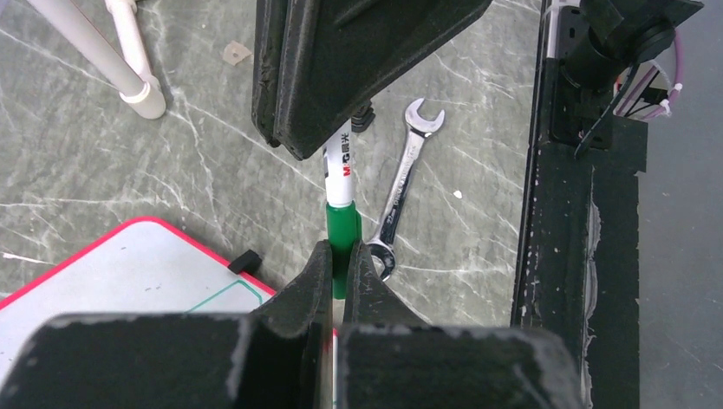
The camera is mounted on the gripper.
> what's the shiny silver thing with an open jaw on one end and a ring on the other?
It's a combination wrench.
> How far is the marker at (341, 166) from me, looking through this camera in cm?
12.7 cm
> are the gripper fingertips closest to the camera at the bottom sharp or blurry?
They look blurry, while things further up are clearer.
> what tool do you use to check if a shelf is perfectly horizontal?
a spirit level
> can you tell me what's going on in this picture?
A black gripper is reaching around a marker above a grey marbled surface, with a wrench, a whiteboard and another black gripper-like part nearby.
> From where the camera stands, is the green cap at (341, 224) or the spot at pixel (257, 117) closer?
the spot at pixel (257, 117)
